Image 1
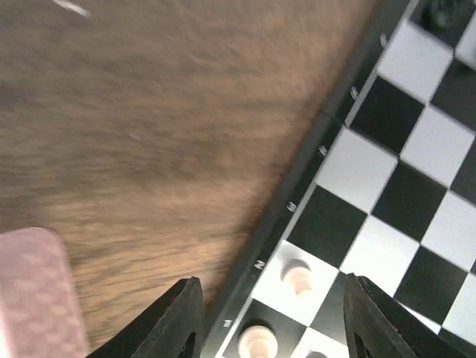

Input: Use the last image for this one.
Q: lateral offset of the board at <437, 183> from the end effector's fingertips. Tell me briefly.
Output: 3 inches right or so.
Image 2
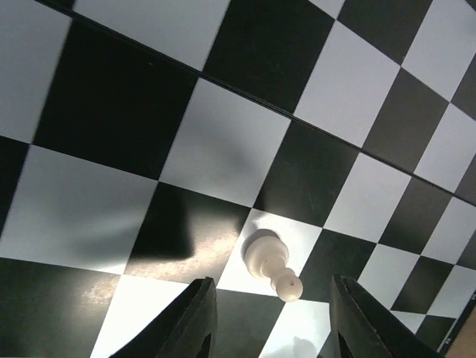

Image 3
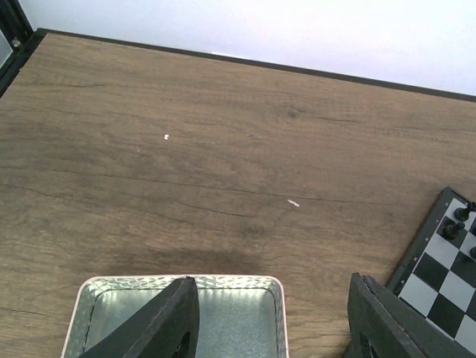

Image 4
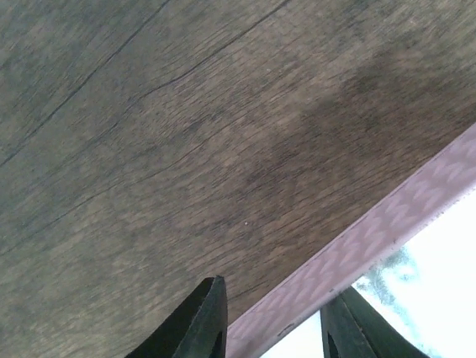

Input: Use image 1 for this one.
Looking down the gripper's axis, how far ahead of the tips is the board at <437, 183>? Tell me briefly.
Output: Roughly 3 inches ahead of the tips.
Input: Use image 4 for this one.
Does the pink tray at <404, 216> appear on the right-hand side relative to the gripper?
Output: yes
